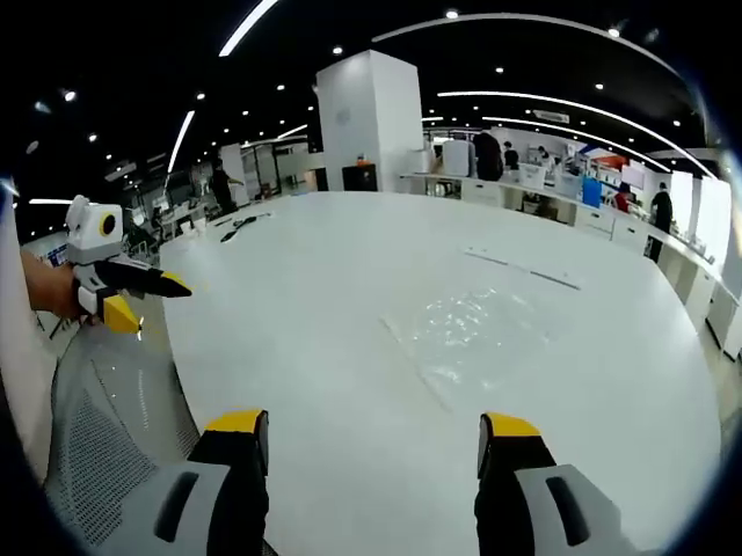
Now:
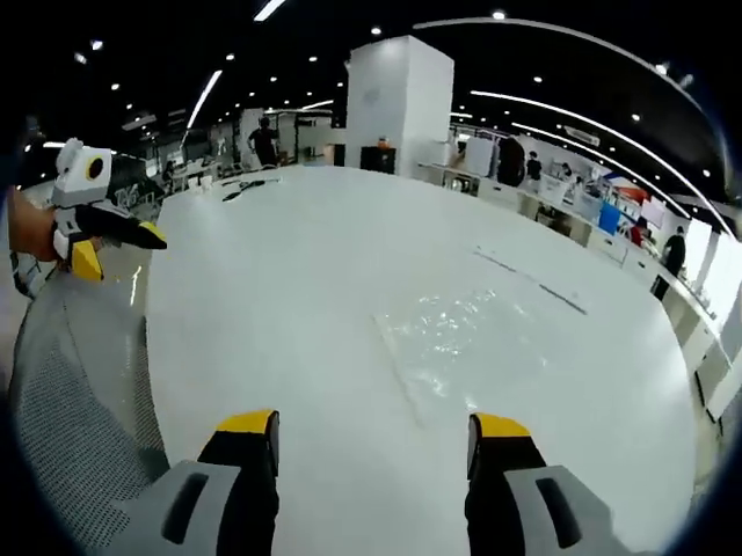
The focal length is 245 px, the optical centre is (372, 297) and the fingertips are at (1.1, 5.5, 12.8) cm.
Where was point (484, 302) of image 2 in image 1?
[484, 299]
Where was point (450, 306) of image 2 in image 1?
[452, 306]
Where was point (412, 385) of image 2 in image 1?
[431, 379]
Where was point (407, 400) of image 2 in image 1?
[431, 393]
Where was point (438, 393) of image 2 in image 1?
[456, 382]
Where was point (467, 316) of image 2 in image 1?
[471, 313]
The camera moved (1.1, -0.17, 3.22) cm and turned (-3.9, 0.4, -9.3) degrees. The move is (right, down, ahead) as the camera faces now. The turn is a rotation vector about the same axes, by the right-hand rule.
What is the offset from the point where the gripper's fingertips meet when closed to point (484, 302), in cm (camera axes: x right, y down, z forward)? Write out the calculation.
Match in image 1: (484, 299)
Lens distortion: small
Without the rotation = (484, 299) rotated by (3.9, -0.4, 9.3) degrees = (481, 300)
Shift in x = 481 - 484 = -3 px, too small to triangulate
Estimated depth ≈ 32.3 cm
Right of the camera ≈ 15.9 cm
Down from the camera ≈ 0.7 cm
From the fingertips = (right, down, depth) - fingertips = (15.9, 0.7, 32.3) - (1.1, 5.5, 12.8) = (14.8, -4.8, 19.5) cm
Between the fingers? no
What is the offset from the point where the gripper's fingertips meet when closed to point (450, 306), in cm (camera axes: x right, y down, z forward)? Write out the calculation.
Match in image 1: (452, 306)
Lens distortion: small
Without the rotation = (452, 306) rotated by (3.9, -0.4, 9.3) degrees = (449, 302)
Shift in y = 302 - 306 = -4 px, too small to triangulate
Estimated depth ≈ 31.2 cm
Right of the camera ≈ 10.3 cm
Down from the camera ≈ 1.2 cm
From the fingertips = (right, down, depth) - fingertips = (10.3, 1.2, 31.2) - (1.1, 5.5, 12.8) = (9.2, -4.3, 18.4) cm
Between the fingers? no
